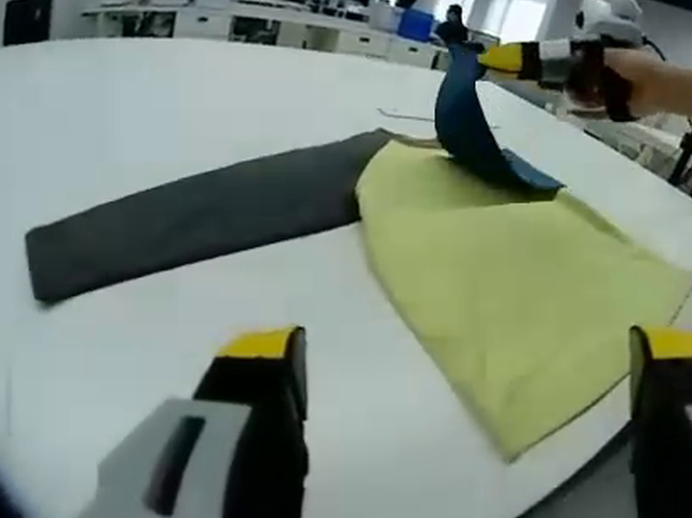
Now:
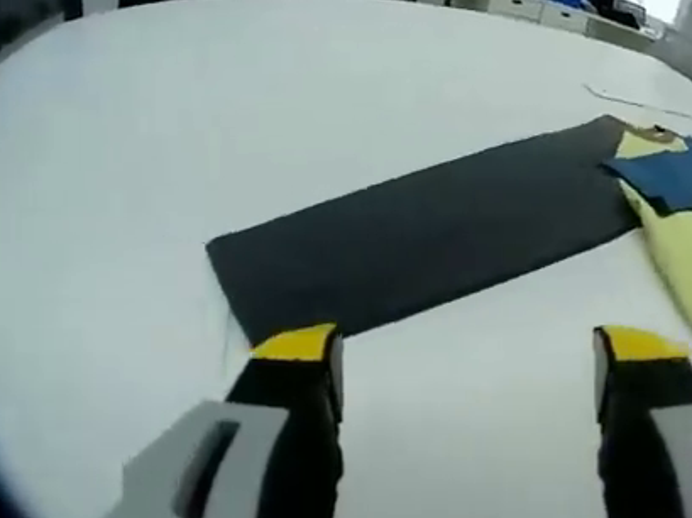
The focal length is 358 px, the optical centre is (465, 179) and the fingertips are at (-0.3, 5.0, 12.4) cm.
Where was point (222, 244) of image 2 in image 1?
[37, 233]
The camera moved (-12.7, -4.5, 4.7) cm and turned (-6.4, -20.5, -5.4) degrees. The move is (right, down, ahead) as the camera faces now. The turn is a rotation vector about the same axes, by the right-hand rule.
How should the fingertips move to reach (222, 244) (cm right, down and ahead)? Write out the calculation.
Match in image 1: (37, 233)
Lens distortion: noticeable, but triangulation still works here
With the camera's turn undone = (37, 233) rotated by (6.4, 20.5, 5.4) degrees = (262, 159)
Shift in y = 159 − 244 = -85 px
Pixels from centre = 159 − 179 = -20 px
Depth = (focal length × move down − pixels from centre × move ahead) / shift = (358 × (-4.5) − (-20) × 4.7) / (-85) = (-1611 − (-94)) / (-85) = -1517 / (-85) = 17.8 cm
Right of the camera ≈ -14.7 cm
Down from the camera ≈ 4.0 cm
From the fingertips = (right, down, depth) − fingertips = (-14.7, 4.0, 17.8) − (-0.3, 5.0, 12.4) = (-14.4, -1.0, 5.4) cm
Would closing now pinch that exact spot? no
